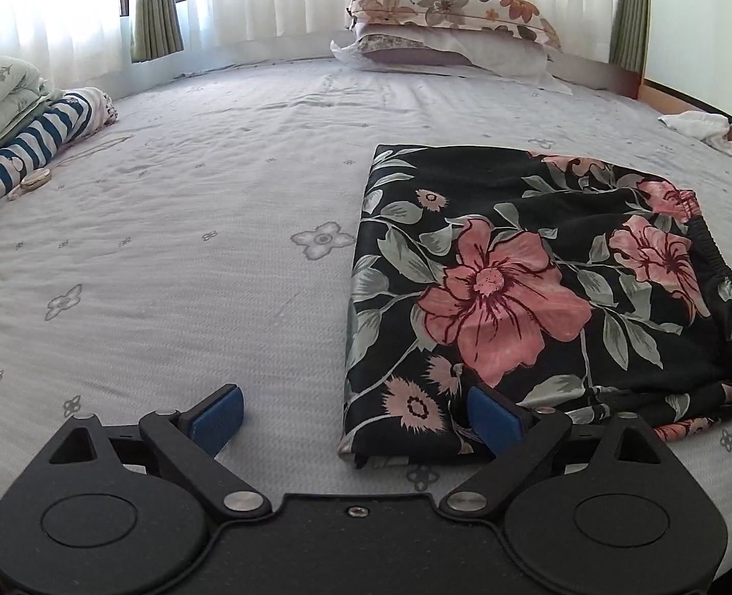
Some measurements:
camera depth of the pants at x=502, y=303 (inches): 7.4
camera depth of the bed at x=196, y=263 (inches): 9.2
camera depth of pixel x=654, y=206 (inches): 10.1
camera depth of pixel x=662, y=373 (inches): 5.4
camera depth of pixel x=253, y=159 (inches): 15.2
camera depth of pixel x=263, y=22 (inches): 50.8
